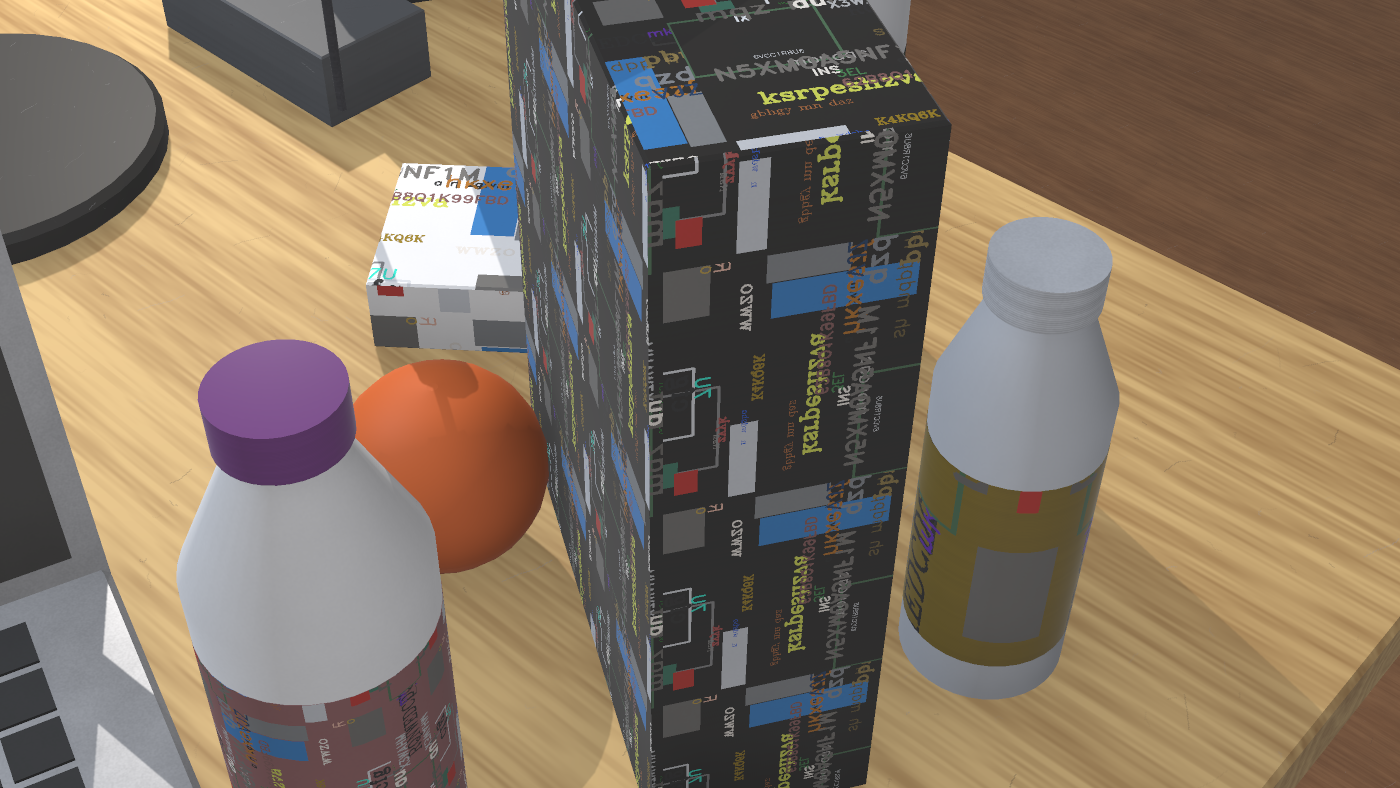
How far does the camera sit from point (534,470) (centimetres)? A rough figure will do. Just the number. 52
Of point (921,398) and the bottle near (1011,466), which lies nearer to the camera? bottle near (1011,466)
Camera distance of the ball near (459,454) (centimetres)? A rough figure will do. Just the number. 50
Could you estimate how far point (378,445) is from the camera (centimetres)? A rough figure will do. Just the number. 50
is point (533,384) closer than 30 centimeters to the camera no
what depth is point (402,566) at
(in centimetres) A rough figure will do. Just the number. 38
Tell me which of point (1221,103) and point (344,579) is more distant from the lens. point (1221,103)
